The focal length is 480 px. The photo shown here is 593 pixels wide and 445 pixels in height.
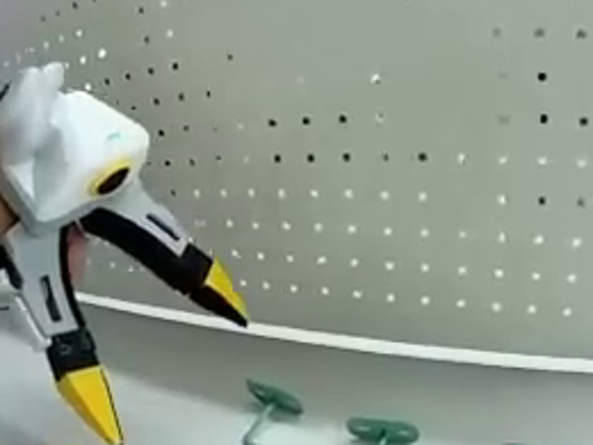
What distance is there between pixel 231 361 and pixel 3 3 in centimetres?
43.5

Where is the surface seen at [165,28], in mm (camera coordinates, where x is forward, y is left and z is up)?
(342, 99, 151)

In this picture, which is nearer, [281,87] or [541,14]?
[541,14]

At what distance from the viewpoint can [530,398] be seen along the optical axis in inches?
11.21

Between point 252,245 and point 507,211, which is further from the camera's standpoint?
point 252,245

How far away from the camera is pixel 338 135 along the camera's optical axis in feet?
1.05

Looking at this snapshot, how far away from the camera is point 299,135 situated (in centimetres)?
33.1

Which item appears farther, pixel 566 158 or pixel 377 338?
pixel 377 338

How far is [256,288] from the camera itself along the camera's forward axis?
15.56 inches

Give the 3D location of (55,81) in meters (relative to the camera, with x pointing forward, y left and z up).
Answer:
(0.223, 0.125, 0.076)

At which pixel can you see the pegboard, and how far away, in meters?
(477, 126), 0.278 meters

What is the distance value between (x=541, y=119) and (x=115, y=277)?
1.354 feet

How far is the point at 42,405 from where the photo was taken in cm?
33.4

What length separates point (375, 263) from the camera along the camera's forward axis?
34.2cm

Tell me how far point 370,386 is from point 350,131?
0.582ft

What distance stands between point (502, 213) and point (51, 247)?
274mm

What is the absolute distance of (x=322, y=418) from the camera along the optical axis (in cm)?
30.2

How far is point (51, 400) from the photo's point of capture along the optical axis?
341 millimetres
